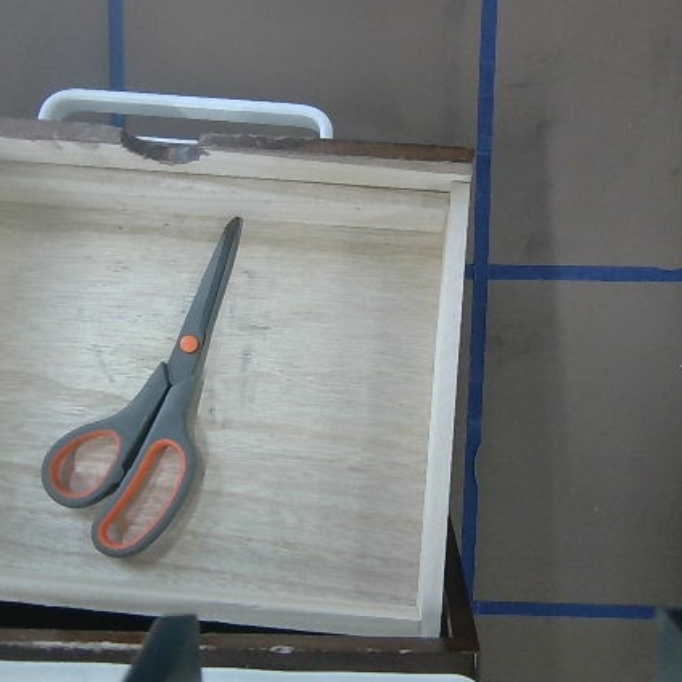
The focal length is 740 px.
Operator: Quick one: lateral offset from the jaws to the scissors?
(A) left 0.14 m
(B) right 0.14 m
Robot: A
